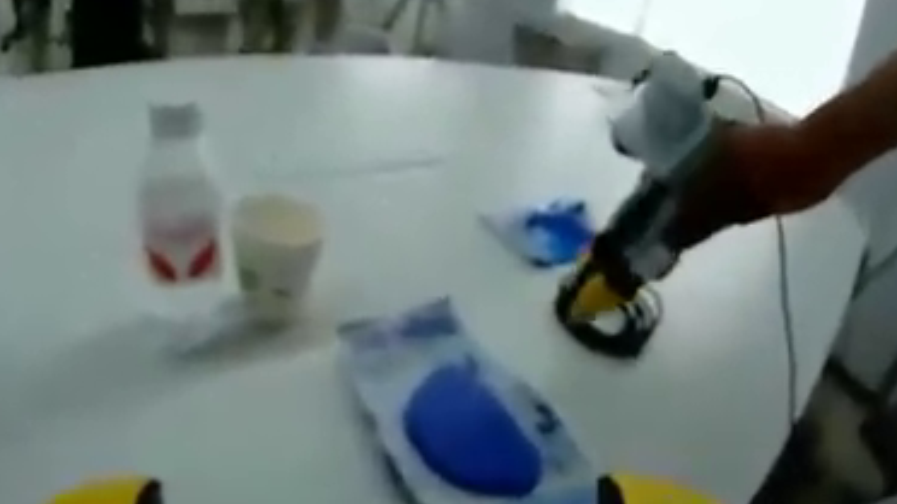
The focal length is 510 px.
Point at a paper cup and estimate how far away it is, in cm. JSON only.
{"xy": [273, 254], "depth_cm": 34.3}
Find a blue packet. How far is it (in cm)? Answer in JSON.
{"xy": [550, 230], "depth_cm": 57.3}
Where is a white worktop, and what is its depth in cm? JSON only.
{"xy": [51, 203], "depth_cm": 46.8}
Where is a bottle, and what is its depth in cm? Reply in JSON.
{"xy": [174, 215], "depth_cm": 28.9}
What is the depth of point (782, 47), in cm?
170.1
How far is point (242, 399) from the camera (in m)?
0.325
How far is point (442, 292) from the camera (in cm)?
45.9
